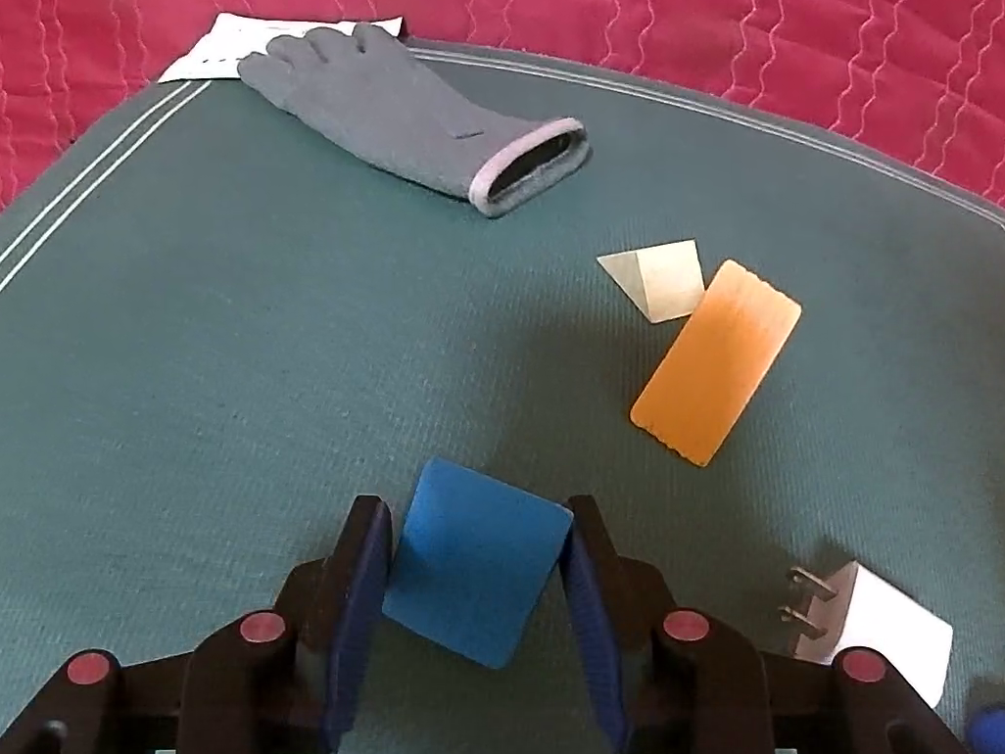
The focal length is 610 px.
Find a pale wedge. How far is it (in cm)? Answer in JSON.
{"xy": [658, 279], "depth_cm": 21.2}
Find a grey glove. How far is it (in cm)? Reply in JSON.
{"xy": [413, 119], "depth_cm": 26.7}
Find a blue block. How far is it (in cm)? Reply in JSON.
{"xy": [472, 575], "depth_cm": 11.1}
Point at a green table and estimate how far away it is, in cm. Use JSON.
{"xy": [134, 372], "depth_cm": 17.2}
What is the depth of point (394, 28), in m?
0.38
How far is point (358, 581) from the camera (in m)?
0.10
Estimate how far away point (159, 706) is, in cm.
6.4
